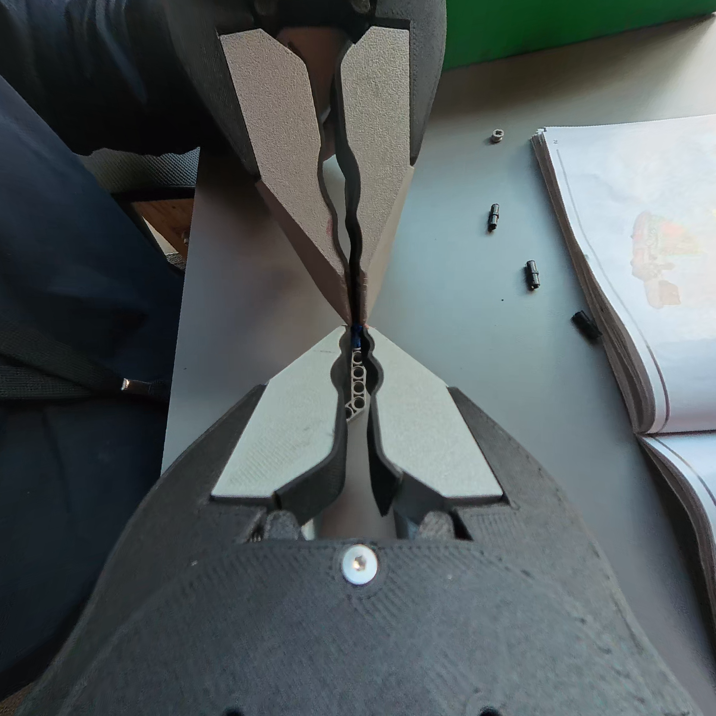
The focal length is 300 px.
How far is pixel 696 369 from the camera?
0.131 meters

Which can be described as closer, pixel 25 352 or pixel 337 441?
pixel 337 441

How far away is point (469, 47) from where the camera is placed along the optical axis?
0.726 feet

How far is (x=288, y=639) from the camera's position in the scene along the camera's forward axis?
0.137 feet

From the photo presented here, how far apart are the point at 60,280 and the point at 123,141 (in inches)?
6.16

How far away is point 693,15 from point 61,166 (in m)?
0.460

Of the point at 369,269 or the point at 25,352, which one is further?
the point at 25,352

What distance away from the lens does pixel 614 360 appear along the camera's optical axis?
0.150m

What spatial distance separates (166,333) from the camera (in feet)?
0.703

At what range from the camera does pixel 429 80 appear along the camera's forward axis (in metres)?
0.107

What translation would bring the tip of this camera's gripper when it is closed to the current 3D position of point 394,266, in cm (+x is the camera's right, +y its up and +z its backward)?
(2.3, 4.2, -3.0)

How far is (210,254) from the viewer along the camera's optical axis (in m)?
0.198

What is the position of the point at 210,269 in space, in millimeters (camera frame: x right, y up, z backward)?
(-95, 57, -194)

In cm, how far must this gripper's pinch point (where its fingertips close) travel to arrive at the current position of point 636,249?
15.8

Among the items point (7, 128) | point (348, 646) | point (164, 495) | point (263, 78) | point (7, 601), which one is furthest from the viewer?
point (7, 128)

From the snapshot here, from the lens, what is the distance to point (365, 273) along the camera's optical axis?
119mm

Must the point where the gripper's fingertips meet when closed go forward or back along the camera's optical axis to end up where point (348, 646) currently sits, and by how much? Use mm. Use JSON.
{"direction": "back", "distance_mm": 111}

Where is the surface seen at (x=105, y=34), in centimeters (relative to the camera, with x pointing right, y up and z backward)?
(-16.1, 20.6, -19.1)

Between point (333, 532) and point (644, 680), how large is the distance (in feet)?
0.379

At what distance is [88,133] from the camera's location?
23.8cm

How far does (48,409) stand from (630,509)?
281 mm

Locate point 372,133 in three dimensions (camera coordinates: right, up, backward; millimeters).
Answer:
(5, 80, -108)

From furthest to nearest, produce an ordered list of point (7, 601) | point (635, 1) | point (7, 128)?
point (635, 1) → point (7, 128) → point (7, 601)

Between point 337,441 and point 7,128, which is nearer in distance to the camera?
point 337,441

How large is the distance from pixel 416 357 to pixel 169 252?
4.231 ft

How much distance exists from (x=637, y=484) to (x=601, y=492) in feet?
0.054

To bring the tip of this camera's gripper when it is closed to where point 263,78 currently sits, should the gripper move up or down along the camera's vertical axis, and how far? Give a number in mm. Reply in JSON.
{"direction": "up", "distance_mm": 77}
